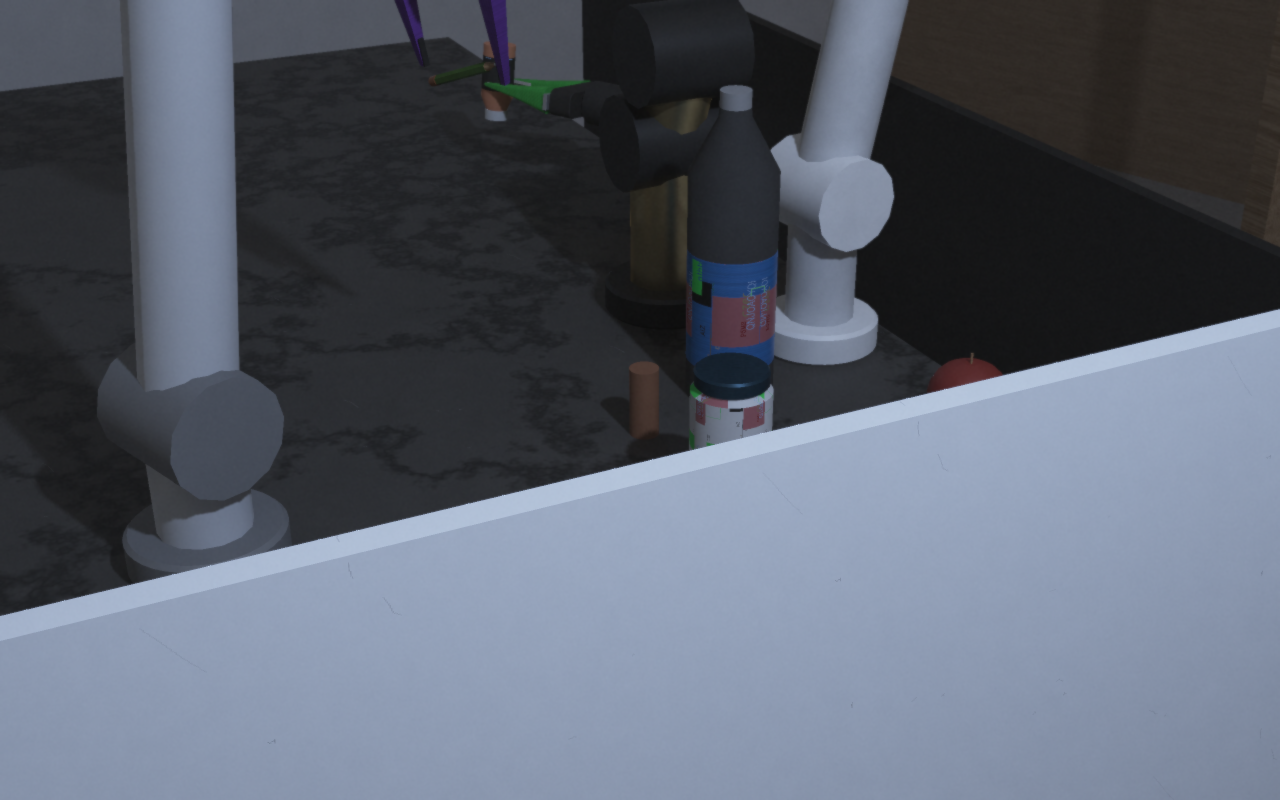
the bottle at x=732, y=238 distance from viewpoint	1.53 meters
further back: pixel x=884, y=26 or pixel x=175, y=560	pixel x=884, y=26
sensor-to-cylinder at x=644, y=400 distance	1.54 meters
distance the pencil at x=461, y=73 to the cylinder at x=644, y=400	0.35 meters
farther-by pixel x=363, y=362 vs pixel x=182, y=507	0.41 meters
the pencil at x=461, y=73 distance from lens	1.40 meters
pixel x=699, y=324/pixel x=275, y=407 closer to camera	pixel x=275, y=407
